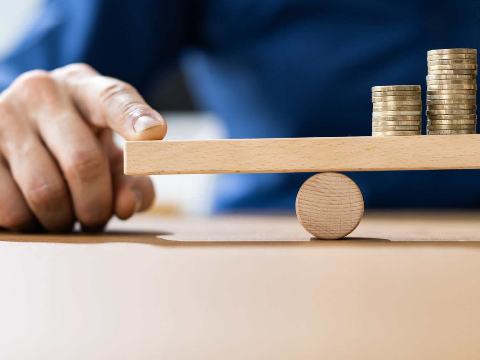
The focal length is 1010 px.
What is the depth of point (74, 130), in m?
0.529
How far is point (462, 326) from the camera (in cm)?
35.0
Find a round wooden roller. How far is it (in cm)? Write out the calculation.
Position in the image: (329, 205)
Edges: (299, 190), (359, 220)
Apparent span = √((359 - 299)² + (220 - 190)²) = 67 px
Physical span ≈ 3.2 cm
Depth = focal length · physical span / apparent span = 1010 · 3.2 / 67 = 48.2 cm
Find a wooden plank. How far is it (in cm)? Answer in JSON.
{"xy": [329, 154], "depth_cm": 47.5}
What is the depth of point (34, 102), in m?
0.542
